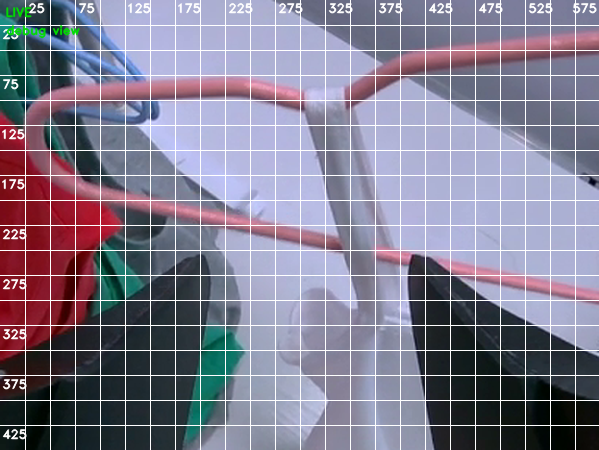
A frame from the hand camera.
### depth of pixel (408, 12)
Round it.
70 cm

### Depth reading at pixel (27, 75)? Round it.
25 cm

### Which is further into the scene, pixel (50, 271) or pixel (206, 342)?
pixel (206, 342)

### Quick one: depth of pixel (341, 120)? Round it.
12 cm

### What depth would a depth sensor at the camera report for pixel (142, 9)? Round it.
71 cm

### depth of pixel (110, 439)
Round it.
8 cm

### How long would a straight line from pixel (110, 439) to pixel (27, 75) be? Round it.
21 cm

